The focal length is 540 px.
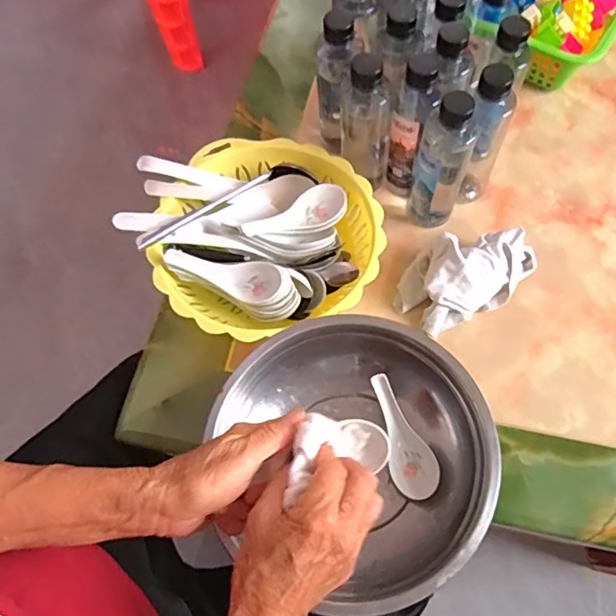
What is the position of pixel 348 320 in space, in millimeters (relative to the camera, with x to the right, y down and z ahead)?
(41, 13, 536)

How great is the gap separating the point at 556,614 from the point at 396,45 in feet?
2.94

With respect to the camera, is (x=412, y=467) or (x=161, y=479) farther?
(x=412, y=467)

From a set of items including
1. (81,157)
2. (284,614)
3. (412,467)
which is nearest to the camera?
(284,614)

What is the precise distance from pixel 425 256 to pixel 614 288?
0.738ft

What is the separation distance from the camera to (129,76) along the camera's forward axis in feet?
5.12

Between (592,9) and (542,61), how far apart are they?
85mm

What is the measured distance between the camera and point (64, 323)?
1.21 meters

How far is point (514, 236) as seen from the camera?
22.70 inches

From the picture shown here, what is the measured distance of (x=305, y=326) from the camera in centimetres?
53.9

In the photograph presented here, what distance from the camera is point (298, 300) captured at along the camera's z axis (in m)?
0.57

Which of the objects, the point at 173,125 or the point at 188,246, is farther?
the point at 173,125

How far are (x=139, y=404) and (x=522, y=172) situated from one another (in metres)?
0.54

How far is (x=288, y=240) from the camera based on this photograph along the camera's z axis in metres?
0.60

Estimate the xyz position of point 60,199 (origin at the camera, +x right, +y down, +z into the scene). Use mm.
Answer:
(-580, -254, 1324)

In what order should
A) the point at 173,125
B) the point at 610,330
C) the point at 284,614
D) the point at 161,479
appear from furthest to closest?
1. the point at 173,125
2. the point at 610,330
3. the point at 161,479
4. the point at 284,614

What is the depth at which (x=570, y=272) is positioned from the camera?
617 mm

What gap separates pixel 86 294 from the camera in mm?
1228

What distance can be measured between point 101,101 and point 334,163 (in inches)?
46.23

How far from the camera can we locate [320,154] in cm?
63.6

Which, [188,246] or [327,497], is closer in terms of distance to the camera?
[327,497]

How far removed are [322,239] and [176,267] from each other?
0.16 m

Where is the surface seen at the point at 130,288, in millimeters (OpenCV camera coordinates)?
(-386, -42, 1216)
